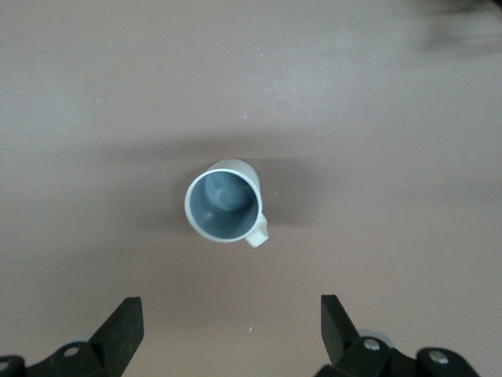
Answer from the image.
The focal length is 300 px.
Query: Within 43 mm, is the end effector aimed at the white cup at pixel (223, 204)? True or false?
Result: True
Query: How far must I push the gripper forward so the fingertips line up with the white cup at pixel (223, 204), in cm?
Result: The white cup at pixel (223, 204): 26.0 cm.
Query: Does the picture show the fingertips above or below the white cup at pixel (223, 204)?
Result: The fingertips appear below the white cup at pixel (223, 204) in the picture.
